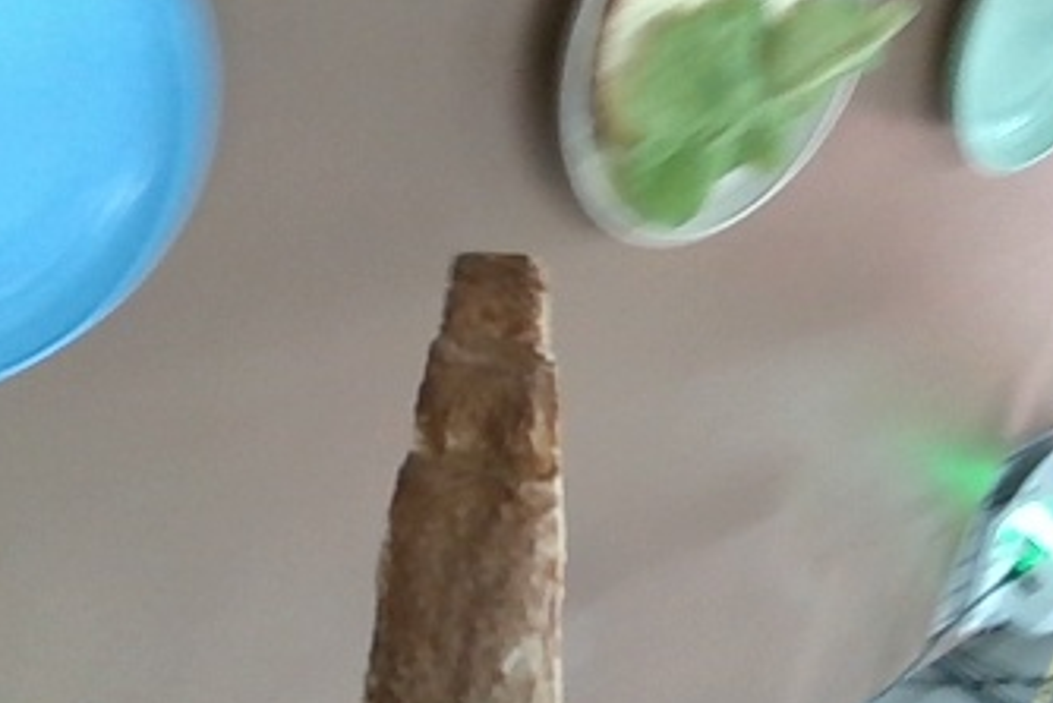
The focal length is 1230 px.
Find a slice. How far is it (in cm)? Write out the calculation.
Position in the image: (465, 594)
Opposite edges: (365, 671), (564, 681)
Apparent size = sqrt((564 - 365)**2 + (681 - 671)**2) = 199 px
Real size ~ 2.0 cm
Depth = focal length * real size / apparent size = 1230 * 2.0 / 199 = 12.4 cm
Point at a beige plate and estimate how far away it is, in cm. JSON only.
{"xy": [594, 171], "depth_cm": 58.0}
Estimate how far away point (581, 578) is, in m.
0.78
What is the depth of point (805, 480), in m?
0.91
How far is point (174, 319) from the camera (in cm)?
49.2
